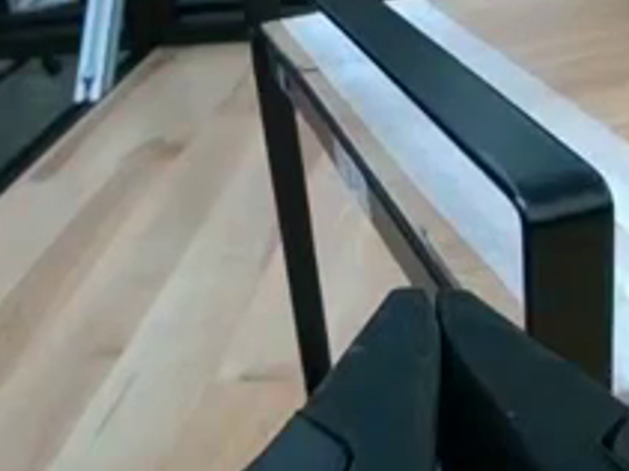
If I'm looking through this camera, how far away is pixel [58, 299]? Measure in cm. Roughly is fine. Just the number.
46
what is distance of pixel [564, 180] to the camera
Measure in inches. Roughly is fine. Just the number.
4
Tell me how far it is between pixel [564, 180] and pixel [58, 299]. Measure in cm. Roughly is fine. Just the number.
39
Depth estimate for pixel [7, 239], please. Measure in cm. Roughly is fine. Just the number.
53
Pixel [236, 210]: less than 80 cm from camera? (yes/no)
yes
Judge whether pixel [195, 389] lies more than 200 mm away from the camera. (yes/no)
yes
